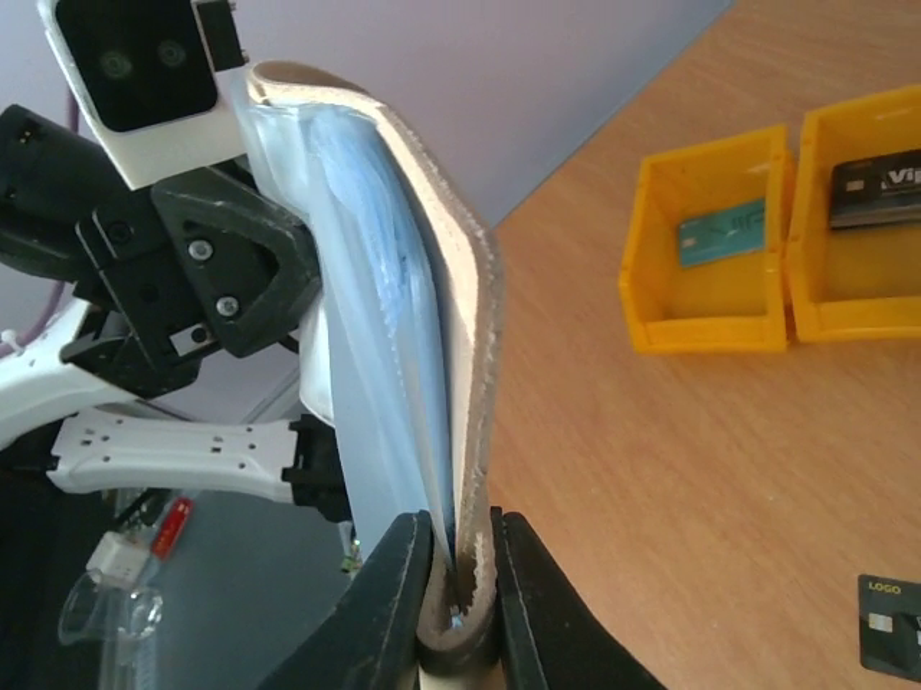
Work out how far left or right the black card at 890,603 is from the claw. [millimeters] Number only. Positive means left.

-260

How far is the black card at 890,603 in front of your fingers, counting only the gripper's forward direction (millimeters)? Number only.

167

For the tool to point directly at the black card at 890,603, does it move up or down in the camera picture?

down

